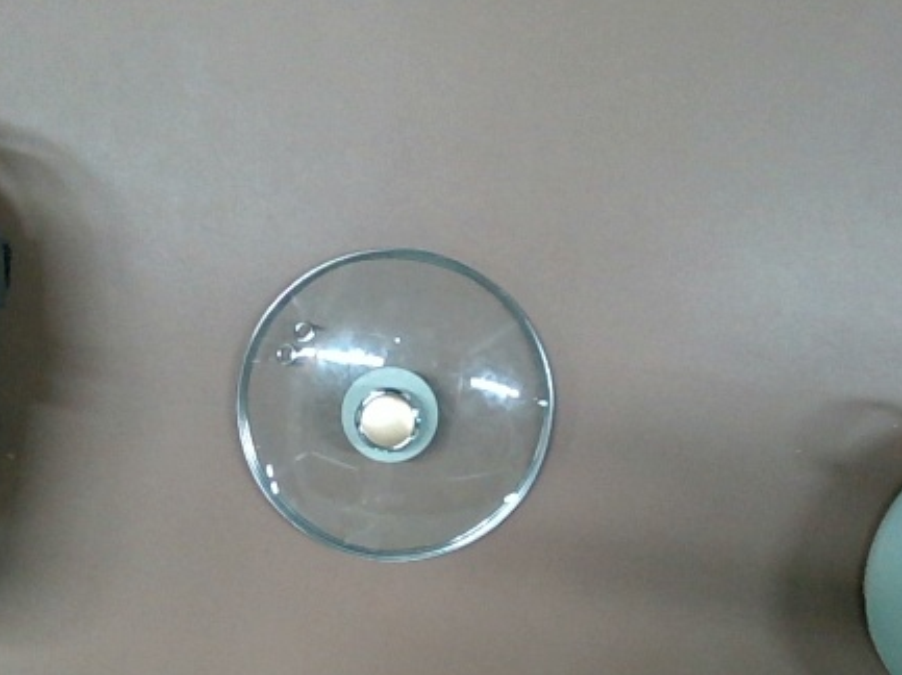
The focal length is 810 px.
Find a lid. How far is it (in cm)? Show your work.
Position in the image: (392, 382)
Endpoints: (238, 405), (553, 405)
Span in pixels = 553 − 238 = 315 px
Real span ≈ 24.1 cm
Depth = focal length × real span ÷ span in pixels = 810 × 24.1 ÷ 315 = 62.0 cm
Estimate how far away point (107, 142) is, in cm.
59.1
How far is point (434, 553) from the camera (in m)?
0.640
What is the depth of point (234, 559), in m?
0.652
